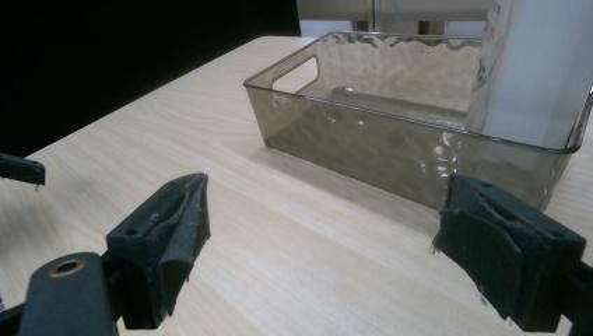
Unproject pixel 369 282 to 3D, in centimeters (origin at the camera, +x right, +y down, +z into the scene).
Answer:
(4.9, 7.6, 20.1)

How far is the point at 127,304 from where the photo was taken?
67 millimetres

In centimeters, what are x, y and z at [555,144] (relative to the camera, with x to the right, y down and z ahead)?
(14.8, -1.3, 17.1)

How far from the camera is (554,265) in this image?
0.204 ft

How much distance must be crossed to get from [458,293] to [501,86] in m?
0.124

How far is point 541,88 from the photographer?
15.6 centimetres

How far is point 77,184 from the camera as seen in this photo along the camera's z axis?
1.208 ft

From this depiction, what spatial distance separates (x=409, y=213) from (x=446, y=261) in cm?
4.6

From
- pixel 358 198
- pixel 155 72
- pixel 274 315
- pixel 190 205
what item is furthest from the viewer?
pixel 155 72

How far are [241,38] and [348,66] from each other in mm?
1355

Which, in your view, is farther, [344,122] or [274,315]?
[344,122]

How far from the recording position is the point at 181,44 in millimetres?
1337

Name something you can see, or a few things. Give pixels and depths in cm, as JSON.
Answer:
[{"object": "bottle", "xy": [530, 69], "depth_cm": 15.4}, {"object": "bin", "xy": [362, 140], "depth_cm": 23.6}]

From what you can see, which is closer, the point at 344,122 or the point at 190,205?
the point at 190,205

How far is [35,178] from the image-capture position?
30.4 centimetres

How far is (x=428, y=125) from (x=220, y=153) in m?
0.241

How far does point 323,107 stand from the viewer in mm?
242

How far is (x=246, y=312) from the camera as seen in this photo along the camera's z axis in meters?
0.202
